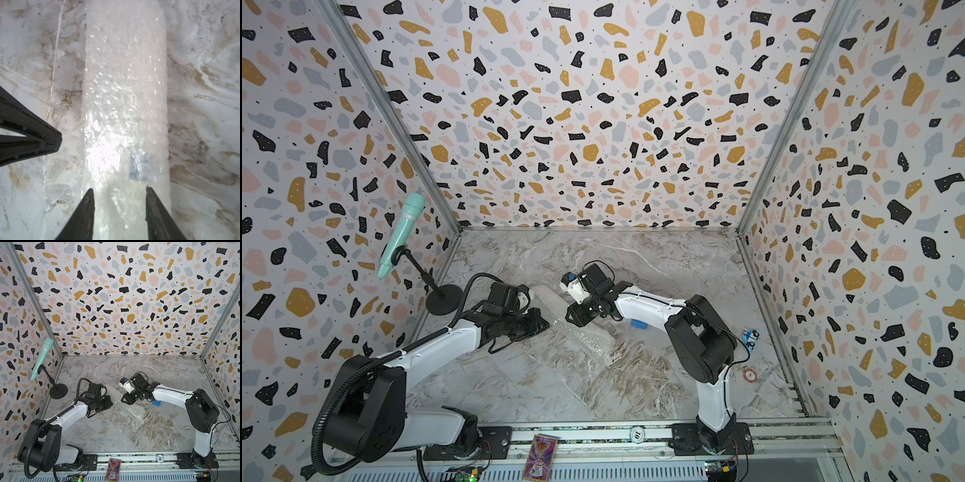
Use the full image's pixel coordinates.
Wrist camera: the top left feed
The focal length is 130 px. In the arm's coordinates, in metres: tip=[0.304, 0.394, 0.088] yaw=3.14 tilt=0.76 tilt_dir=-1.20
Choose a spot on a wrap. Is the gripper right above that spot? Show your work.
Wrap: at (124, 83)
Spot straight below the gripper: (139, 179)
Error right in the picture ≈ -0.002 m
Error up in the picture ≈ 0.089 m
Picture right, in the arm's axes = (cos(yaw), sin(yaw)) = (cos(3.14), sin(3.14)) = (-1.000, 0.002)
Picture up, in the arm's axes = (-sin(yaw), cos(yaw)) = (-0.002, -1.000)
Move = error right × picture right + error up × picture up = -0.002 × (-1.000, 0.002) + 0.089 × (-0.002, -1.000) = (0.002, -0.089) m
Target = tip + move = (0.304, 0.394) + (0.002, -0.089) = (0.306, 0.305) m
Length of the move = √(0.002² + (-0.089)²) = 0.089 m
Lined up (within 0.02 m)? 0.089 ≥ 0.02, so no
